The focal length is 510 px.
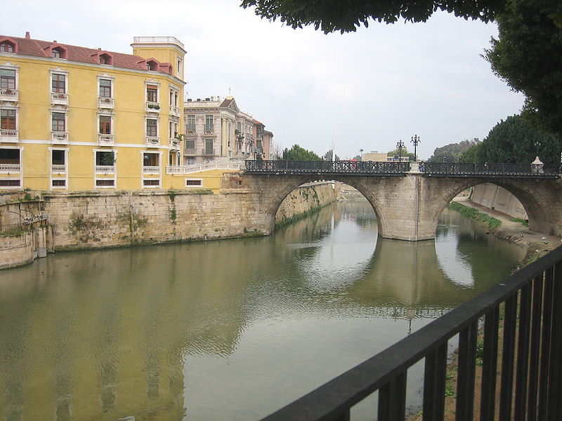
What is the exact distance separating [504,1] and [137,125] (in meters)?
24.8

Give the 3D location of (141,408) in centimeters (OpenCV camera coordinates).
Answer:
(-298, 423, 1090)

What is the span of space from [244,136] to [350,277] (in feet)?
121

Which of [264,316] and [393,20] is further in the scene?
[264,316]

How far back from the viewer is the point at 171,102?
104 ft

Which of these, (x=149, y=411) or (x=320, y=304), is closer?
(x=149, y=411)

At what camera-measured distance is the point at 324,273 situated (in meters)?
24.0

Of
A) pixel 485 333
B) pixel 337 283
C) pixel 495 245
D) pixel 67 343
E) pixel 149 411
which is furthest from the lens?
pixel 495 245

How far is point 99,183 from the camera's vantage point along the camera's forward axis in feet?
95.1

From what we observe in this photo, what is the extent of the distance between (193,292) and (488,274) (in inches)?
541

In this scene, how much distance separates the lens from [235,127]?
180 ft

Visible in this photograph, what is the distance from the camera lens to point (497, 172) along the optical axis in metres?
32.8

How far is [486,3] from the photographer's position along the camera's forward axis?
8.00 meters

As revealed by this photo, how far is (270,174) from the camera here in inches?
1291

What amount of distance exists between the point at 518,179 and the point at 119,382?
1157 inches

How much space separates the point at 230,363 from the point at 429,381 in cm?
1182

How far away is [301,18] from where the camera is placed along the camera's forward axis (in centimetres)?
858

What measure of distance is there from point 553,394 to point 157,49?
33.6 metres

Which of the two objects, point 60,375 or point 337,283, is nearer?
point 60,375

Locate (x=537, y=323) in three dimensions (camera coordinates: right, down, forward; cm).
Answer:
(158, 69, 314)

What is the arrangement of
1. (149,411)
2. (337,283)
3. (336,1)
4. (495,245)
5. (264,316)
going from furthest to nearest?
(495,245) > (337,283) > (264,316) > (149,411) > (336,1)

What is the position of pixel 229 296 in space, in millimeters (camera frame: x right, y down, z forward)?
(-1970, 3284, 19453)

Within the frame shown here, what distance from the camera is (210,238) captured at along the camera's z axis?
3148cm
